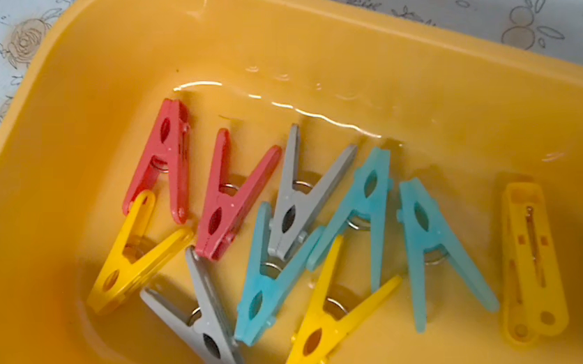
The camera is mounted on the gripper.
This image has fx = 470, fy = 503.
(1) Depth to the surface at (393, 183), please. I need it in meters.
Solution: About 0.205 meters from the camera.
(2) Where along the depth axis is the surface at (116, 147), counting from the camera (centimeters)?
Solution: I'd say 23.1 centimeters.
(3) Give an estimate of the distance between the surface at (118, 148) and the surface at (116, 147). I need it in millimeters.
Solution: Roughly 1 millimeter.
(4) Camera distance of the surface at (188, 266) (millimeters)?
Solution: About 207 millimeters.
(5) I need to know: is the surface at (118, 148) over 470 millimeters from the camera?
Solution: No
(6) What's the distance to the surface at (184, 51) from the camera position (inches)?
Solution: 8.5 inches or so.
